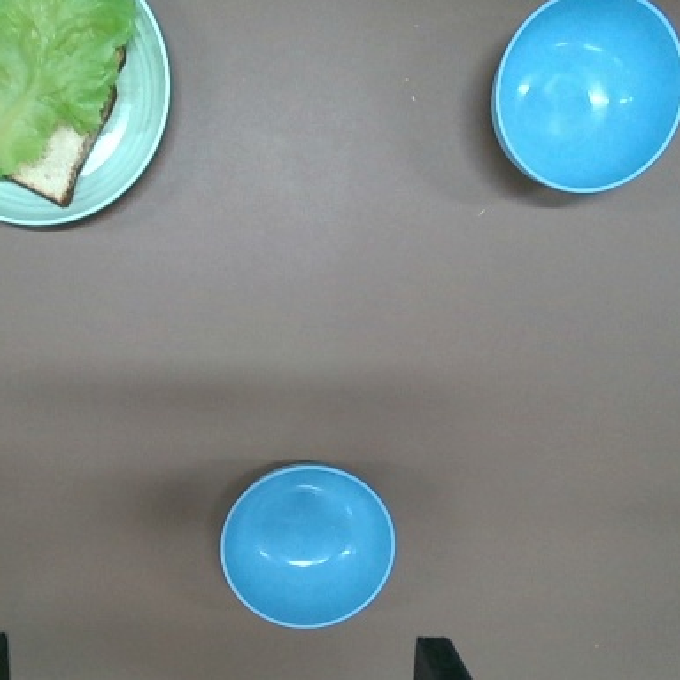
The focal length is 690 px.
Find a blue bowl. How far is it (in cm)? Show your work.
Pixel: (590, 84)
Endpoints: (507, 47), (674, 131)
Apparent size = sqrt((674 - 507)**2 + (131 - 47)**2) = 187 px
Actual size ~ 13.3 cm
Depth = focal length * actual size / apparent size = 690 * 13.3 / 187 = 49.1 cm
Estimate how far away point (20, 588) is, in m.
0.581
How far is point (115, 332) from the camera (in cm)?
54.1
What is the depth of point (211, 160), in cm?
51.7
